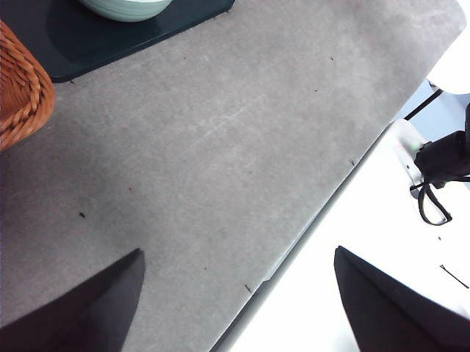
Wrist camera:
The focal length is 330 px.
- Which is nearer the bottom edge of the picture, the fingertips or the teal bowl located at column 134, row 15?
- the fingertips
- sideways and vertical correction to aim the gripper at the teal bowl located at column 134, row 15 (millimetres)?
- left by 98 millimetres and up by 102 millimetres
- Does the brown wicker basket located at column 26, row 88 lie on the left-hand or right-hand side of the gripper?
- left
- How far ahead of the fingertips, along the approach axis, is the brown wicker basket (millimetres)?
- 125 millimetres
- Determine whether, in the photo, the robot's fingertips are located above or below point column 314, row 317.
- above
